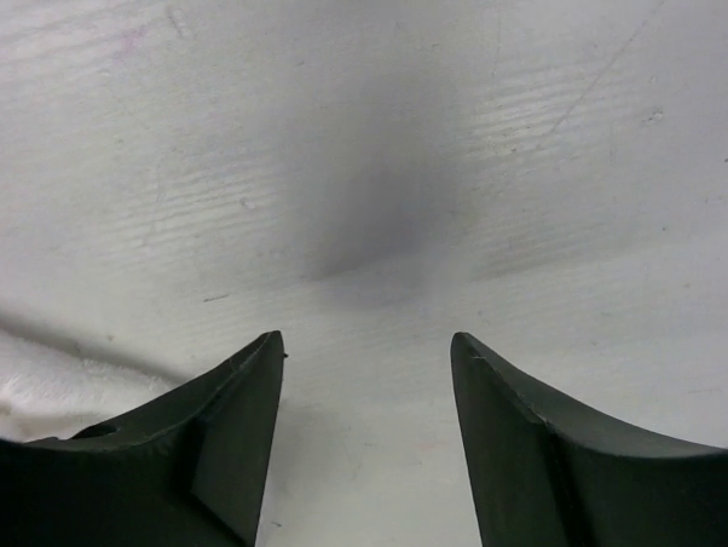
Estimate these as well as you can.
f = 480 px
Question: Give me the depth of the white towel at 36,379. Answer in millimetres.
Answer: 199 mm

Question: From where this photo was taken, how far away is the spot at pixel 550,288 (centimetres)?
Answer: 17.0 cm

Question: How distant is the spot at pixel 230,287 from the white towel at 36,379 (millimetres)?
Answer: 101 mm

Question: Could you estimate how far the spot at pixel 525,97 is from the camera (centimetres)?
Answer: 13.6 cm

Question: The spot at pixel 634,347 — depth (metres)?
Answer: 0.184 m

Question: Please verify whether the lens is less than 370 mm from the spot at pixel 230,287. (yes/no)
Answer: Yes

